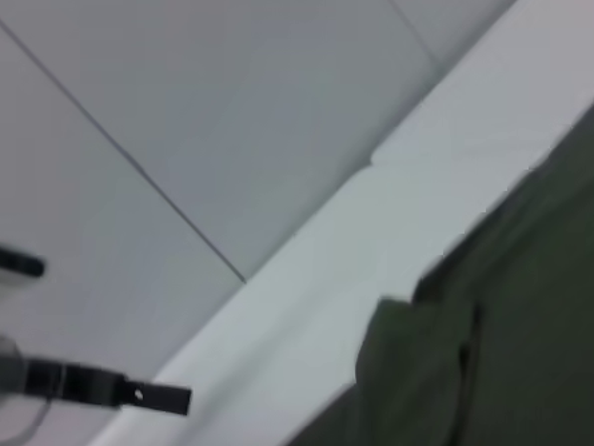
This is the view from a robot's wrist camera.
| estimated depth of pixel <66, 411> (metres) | 0.882 |
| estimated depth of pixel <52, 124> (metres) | 0.872 |
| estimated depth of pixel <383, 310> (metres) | 0.636 |
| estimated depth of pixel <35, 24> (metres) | 0.861 |
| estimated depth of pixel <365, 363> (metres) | 0.596 |
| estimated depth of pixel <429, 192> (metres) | 0.809 |
